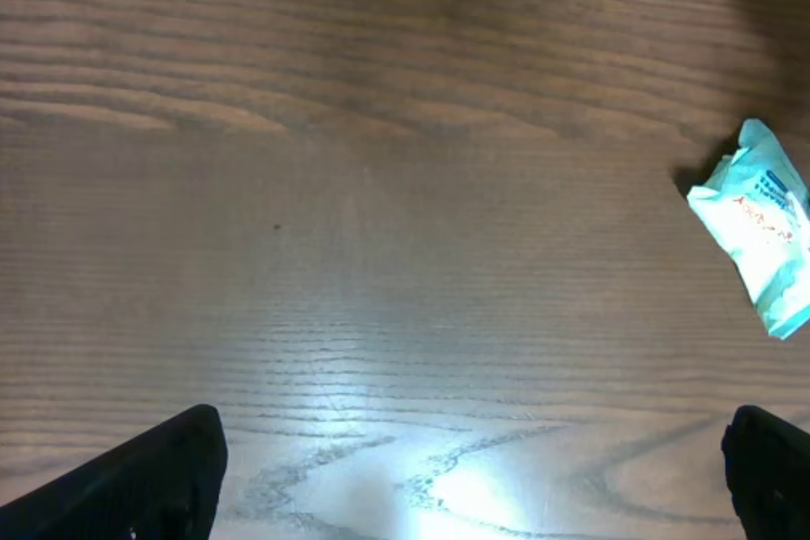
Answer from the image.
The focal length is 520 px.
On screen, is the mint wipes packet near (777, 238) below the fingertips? No.
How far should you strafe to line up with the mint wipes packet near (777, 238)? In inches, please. The left-right offset of the mint wipes packet near (777, 238) with respect to the end effector is 7.4 inches right.
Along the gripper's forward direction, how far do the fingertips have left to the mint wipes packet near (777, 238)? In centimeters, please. Looking down the gripper's axis, the fingertips are behind the mint wipes packet near (777, 238) by 21.8 centimeters.
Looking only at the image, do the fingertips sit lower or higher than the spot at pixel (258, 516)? The fingertips are higher in the image.
